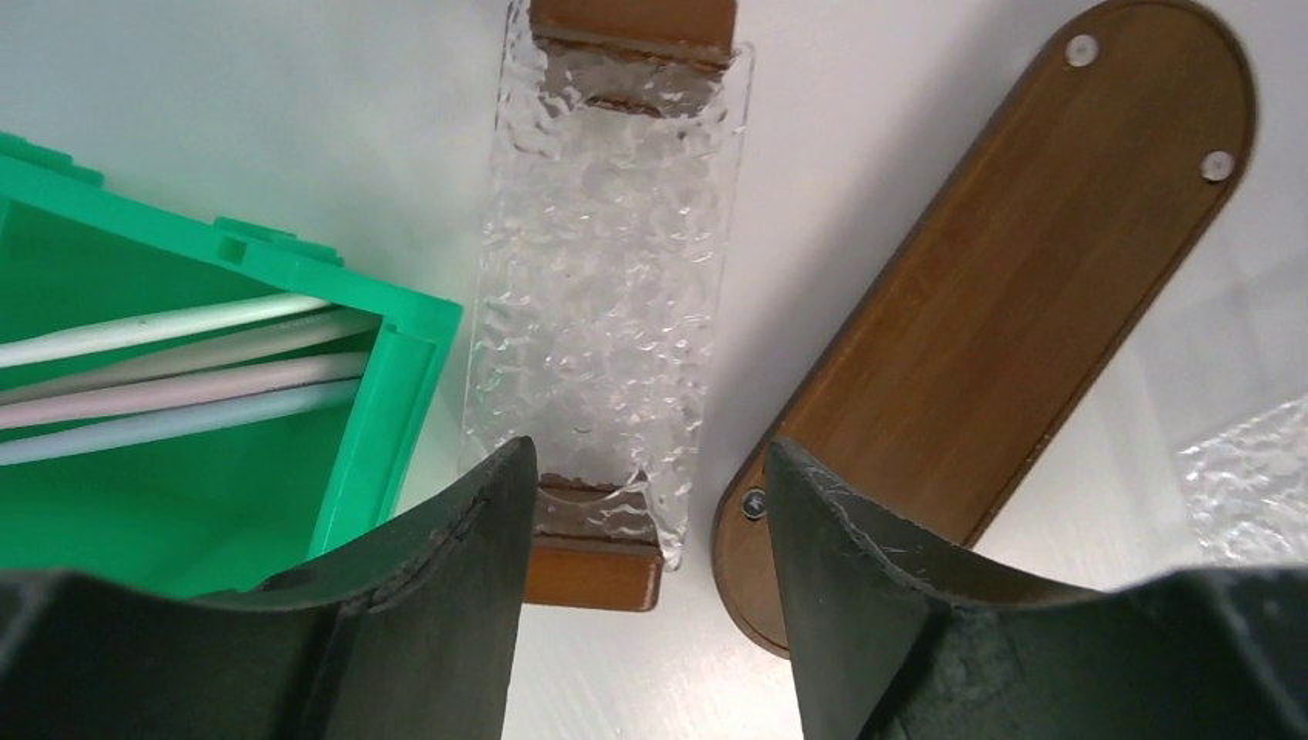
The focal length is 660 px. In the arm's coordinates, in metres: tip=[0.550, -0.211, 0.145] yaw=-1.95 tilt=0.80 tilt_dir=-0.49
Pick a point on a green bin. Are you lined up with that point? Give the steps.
Green bin: pixel (394, 401)
Spot straight below the gripper: (619, 389)
Offset right in the image: about -0.081 m
Offset up in the image: about 0.001 m
Image right, in the arm's axes = (cos(yaw), sin(yaw)) = (cos(-1.95), sin(-1.95)) = (-0.370, -0.929)
Image up, in the arm's axes = (-sin(yaw), cos(yaw)) = (0.929, -0.370)
Move = offset right * image right + offset up * image up = -0.081 * (-0.370, -0.929) + 0.001 * (0.929, -0.370) = (0.031, 0.075) m
New position = tip + move = (0.550, -0.211) + (0.031, 0.075) = (0.581, -0.136) m
Distance to move = sqrt(0.031^2 + 0.075^2) = 0.081 m
Lined up (within 0.02 m)? 0.081 >= 0.02, so no
